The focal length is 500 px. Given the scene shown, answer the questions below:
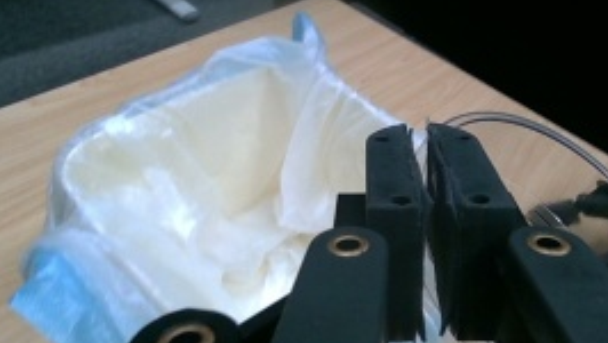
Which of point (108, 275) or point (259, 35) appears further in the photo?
point (259, 35)

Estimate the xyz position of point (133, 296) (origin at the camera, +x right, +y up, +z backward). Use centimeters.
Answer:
(-6.2, -4.5, -19.4)

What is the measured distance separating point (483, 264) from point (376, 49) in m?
0.560

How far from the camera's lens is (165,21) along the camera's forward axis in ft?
5.505

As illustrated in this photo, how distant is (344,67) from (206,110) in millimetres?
308

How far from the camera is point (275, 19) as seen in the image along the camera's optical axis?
2.043 ft

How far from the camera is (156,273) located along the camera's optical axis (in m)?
0.221

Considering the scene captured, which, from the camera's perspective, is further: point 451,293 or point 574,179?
point 574,179

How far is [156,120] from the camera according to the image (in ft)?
0.890

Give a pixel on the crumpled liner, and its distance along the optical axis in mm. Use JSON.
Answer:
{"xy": [213, 149], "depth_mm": 317}

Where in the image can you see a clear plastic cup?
(570, 174)

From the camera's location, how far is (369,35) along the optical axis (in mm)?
629

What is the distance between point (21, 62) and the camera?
1446 millimetres

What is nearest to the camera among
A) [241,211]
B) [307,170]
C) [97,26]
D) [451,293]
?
[451,293]

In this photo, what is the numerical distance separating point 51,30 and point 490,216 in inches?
68.58

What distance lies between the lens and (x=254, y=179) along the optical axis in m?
0.364

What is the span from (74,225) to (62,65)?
4.618 ft

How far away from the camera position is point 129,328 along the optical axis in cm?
19.0

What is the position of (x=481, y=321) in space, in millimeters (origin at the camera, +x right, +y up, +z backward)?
(29, -25, -81)
